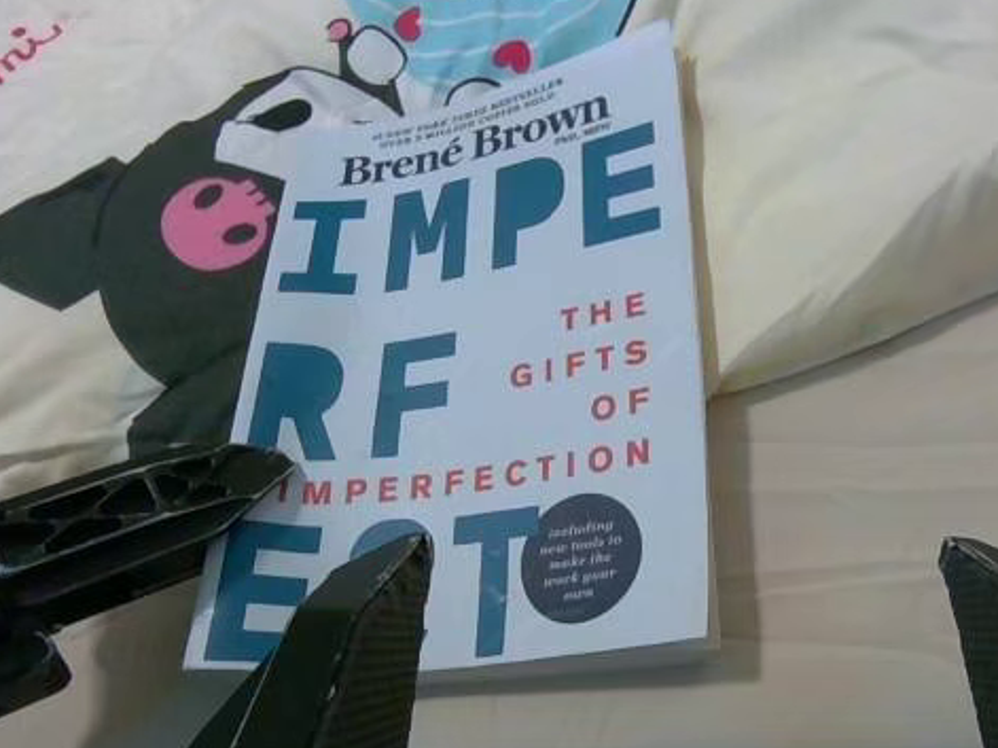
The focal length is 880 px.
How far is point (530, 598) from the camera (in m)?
0.223
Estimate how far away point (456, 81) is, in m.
0.300
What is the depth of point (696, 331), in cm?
24.0
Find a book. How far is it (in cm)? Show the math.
Pixel: (475, 374)
Endpoints: (245, 367), (698, 343)
Size in the image = sqrt((698 - 245)**2 + (367 - 343)**2) = 454 px
Physical size ~ 13.9 cm
Depth = focal length * physical size / size in the image = 880 * 13.9 / 454 = 26.9 cm
